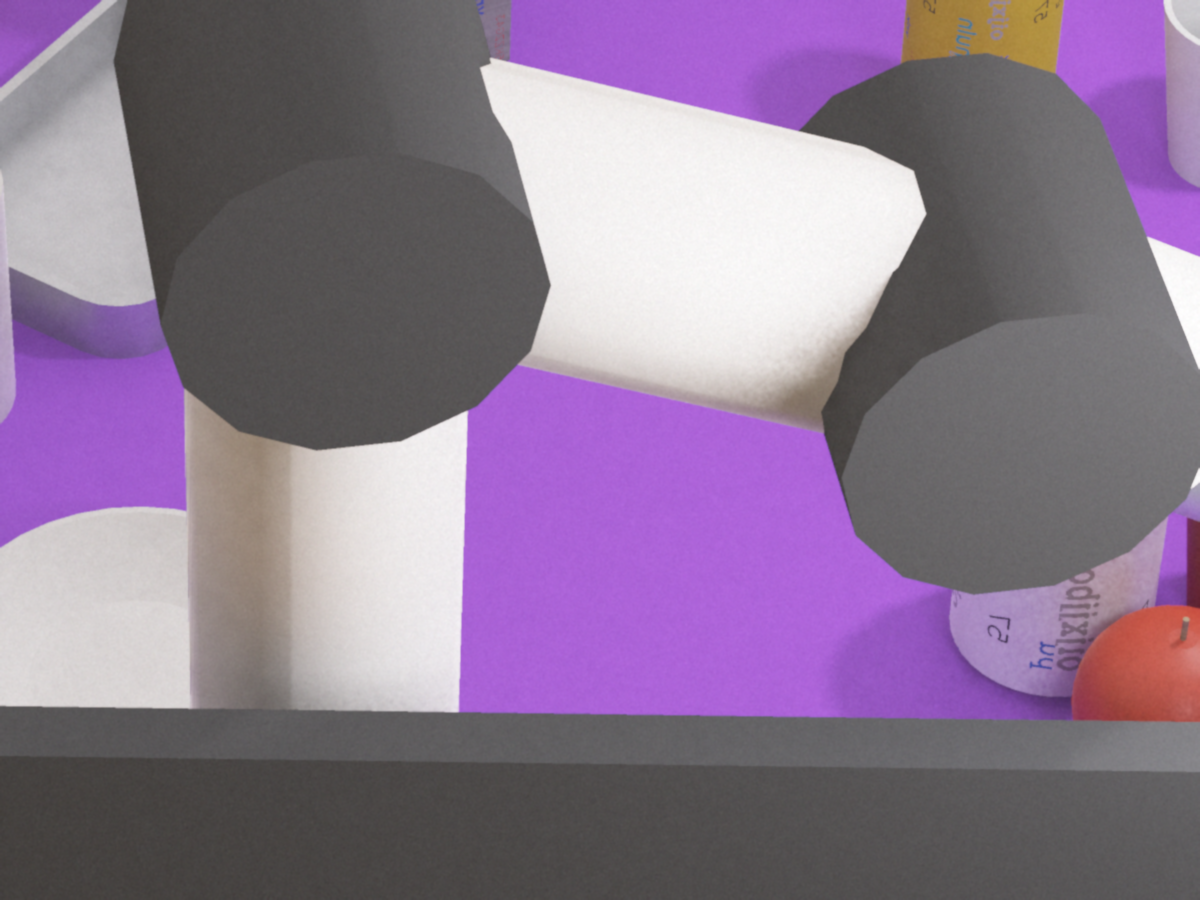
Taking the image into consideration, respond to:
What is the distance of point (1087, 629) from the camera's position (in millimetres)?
1943

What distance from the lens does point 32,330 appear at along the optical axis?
2.11m

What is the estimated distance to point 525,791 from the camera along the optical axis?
147.1 centimetres

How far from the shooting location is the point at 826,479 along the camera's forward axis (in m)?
2.06

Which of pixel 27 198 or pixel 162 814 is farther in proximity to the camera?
pixel 27 198

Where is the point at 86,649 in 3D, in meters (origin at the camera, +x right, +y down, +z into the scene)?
(-0.199, 0.077, 1.972)

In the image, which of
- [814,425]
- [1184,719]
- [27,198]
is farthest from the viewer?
[27,198]

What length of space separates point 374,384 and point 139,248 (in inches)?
29.48

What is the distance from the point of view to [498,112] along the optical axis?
1.41 m

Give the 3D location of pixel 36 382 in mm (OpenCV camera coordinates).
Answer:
(-231, -28, 2089)

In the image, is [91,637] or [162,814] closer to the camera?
[162,814]

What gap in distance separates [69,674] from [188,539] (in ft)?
1.46

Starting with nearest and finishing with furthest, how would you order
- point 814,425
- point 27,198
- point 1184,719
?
point 814,425 < point 1184,719 < point 27,198

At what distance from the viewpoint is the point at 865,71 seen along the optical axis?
2256mm

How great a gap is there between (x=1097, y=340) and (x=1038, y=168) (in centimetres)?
6.5

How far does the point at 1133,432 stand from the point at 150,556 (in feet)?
2.13

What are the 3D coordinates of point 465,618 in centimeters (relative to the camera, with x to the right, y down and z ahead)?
(-5.3, 6.6, 199.7)

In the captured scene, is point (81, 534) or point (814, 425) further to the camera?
point (81, 534)

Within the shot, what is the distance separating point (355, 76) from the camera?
4.535 ft

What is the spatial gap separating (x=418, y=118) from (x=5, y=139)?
0.84 m

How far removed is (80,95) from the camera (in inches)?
87.47

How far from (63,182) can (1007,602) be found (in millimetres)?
483

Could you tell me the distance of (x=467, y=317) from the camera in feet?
4.60
